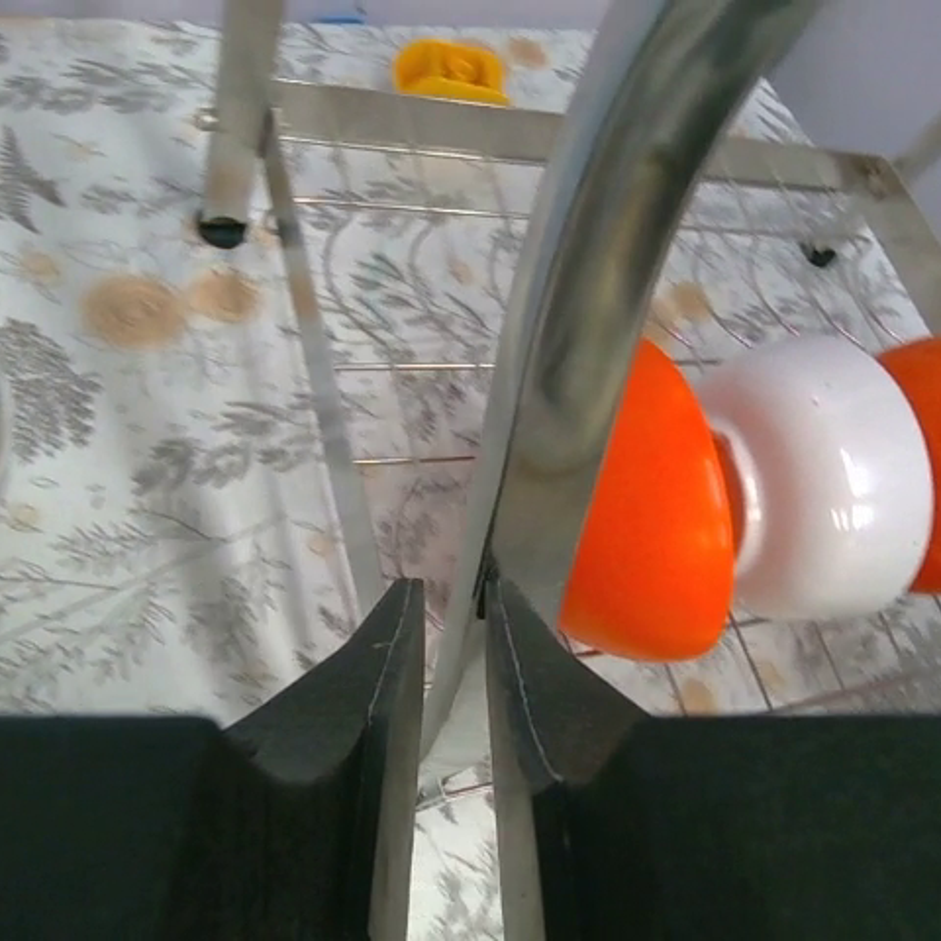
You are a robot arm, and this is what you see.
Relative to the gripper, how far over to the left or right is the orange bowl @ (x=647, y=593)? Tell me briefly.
Approximately 5.4 centimeters right.
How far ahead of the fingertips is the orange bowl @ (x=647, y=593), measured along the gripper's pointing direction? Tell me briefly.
5.3 centimeters.
